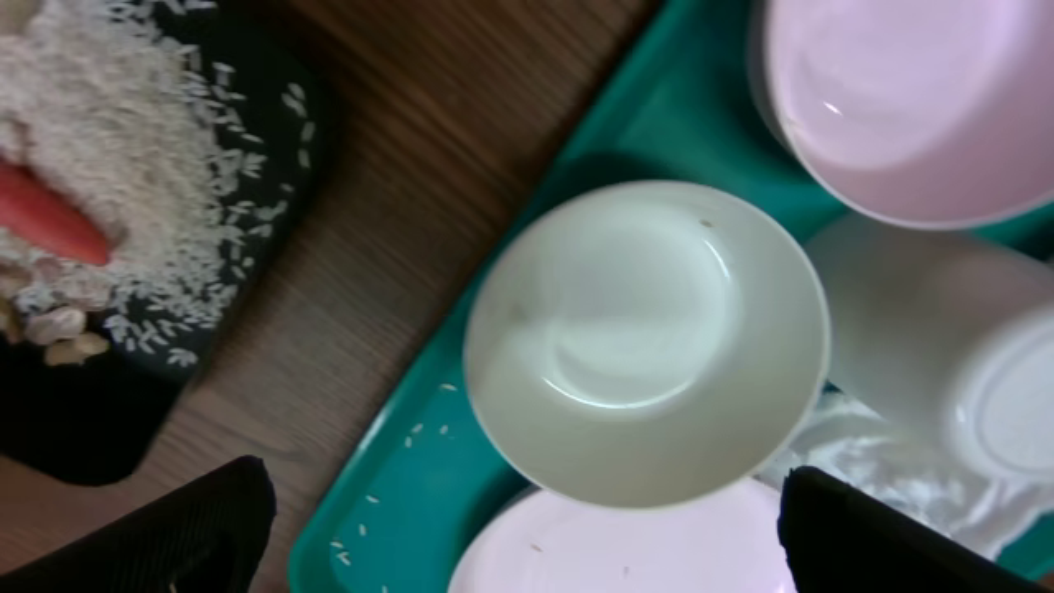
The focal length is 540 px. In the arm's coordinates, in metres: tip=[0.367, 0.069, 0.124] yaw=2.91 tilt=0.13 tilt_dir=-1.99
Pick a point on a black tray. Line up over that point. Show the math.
Black tray: at (83, 412)
Spot straight below the gripper: (519, 292)
Gap right in the picture: about -0.182 m
Gap up in the picture: about -0.054 m
Picture right, in the arm's axes = (cos(yaw), sin(yaw)) = (cos(2.91), sin(2.91)) = (-0.973, 0.230)
Picture up, in the arm's axes = (-sin(yaw), cos(yaw)) = (-0.230, -0.973)
Move = gap right * picture right + gap up * picture up = -0.182 * (-0.973, 0.230) + (-0.054) * (-0.230, -0.973) = (0.190, 0.011) m
Goal = tip + move = (0.367, 0.069) + (0.190, 0.011) = (0.557, 0.080) m
Length of the move = sqrt(0.190^2 + 0.011^2) = 0.190 m
Already lined up (within 0.02 m)? 0.190 >= 0.02, so no
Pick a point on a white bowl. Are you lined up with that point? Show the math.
White bowl: at (649, 338)
Spot straight below the gripper: (519, 292)
Gap right in the picture: about 0.054 m
Gap up in the picture: about -0.024 m
Picture right, in the arm's axes = (cos(yaw), sin(yaw)) = (cos(2.91), sin(2.91)) = (-0.973, 0.230)
Picture up, in the arm's axes = (-sin(yaw), cos(yaw)) = (-0.230, -0.973)
Move = gap right * picture right + gap up * picture up = 0.054 * (-0.973, 0.230) + (-0.024) * (-0.230, -0.973) = (-0.047, 0.036) m
Goal = tip + move = (0.367, 0.069) + (-0.047, 0.036) = (0.320, 0.105) m
Length of the move = sqrt((-0.047)^2 + 0.036^2) = 0.059 m
Lined up (within 0.02 m)? 0.059 >= 0.02, so no
